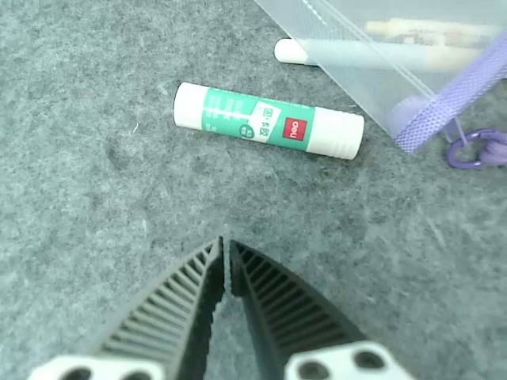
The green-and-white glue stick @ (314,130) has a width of 1.8 cm.
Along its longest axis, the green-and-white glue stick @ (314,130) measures 8.0 cm.
